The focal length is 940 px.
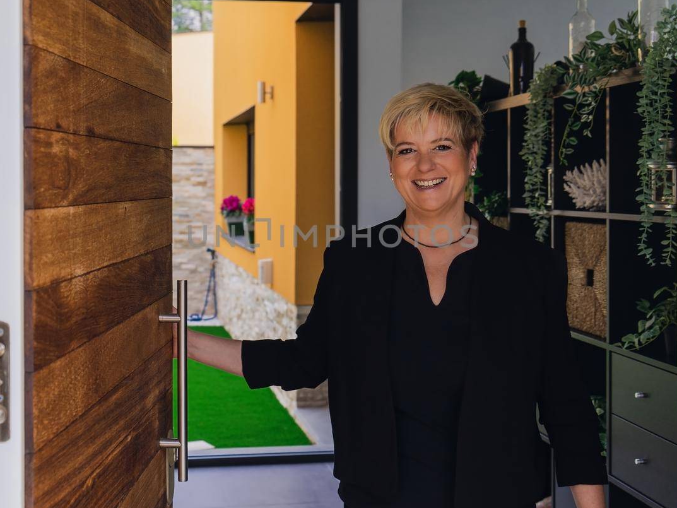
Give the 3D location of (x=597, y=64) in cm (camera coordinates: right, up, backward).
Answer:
(81, 60, -294)

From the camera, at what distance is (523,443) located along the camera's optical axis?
6.04 ft

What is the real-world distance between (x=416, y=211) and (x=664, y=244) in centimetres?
96

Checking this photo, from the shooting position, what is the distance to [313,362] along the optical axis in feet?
6.54

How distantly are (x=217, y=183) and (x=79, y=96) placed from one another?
35.2ft

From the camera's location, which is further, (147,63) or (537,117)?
(537,117)

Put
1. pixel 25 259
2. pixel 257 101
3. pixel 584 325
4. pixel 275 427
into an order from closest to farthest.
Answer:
pixel 25 259, pixel 584 325, pixel 275 427, pixel 257 101

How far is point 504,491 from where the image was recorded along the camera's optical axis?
1.79 metres

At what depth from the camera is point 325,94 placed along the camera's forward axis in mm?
6060

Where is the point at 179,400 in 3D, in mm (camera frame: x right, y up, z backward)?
(-293, -270, -1730)

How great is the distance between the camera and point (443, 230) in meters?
1.98

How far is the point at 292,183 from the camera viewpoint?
619 centimetres

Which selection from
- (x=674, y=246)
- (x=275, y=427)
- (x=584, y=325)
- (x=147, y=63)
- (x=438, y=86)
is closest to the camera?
(x=147, y=63)

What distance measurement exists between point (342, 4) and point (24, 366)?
3.94 m

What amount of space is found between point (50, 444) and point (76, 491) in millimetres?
142

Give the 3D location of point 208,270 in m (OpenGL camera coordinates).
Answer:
(-1.66, -0.21, -11.93)

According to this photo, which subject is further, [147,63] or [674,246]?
[674,246]

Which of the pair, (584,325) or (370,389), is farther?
(584,325)

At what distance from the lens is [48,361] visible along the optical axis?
1.18 meters

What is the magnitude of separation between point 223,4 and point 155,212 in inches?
350

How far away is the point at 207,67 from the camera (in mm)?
14049

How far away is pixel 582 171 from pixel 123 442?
7.02 feet

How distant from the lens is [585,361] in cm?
333
